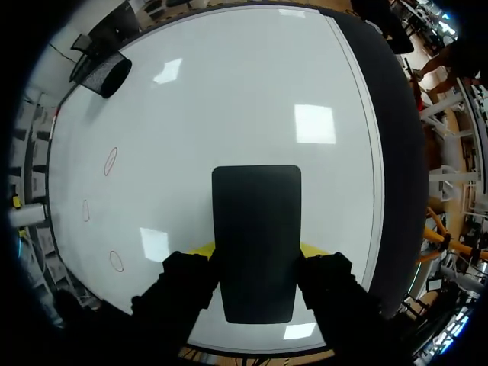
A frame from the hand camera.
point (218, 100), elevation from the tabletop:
0.0 cm
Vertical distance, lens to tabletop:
14.7 cm
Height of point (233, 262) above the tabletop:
6.4 cm
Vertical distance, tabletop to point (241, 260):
6.4 cm
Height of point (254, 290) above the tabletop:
6.4 cm
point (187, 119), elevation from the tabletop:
0.0 cm
